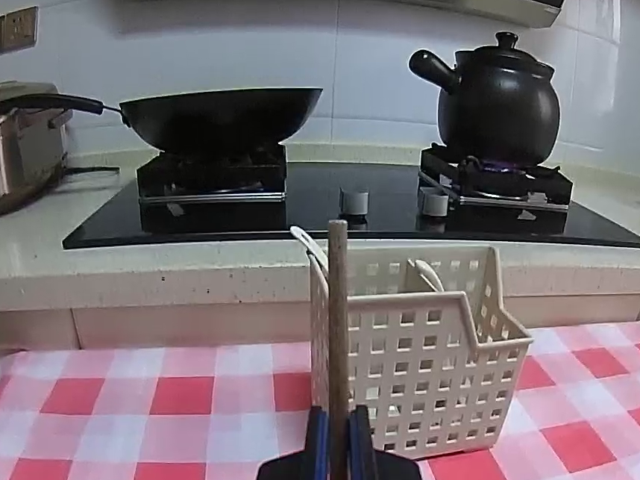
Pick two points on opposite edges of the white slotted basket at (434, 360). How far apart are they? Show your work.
Physical size ≈ 16.1 cm
Edges: (436, 455), (439, 244)
Size in the image = √((439 − 436)² + (455 − 244)²) = 211 px
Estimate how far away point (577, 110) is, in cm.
99.3
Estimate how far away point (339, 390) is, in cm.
11.6
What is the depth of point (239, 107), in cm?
53.6
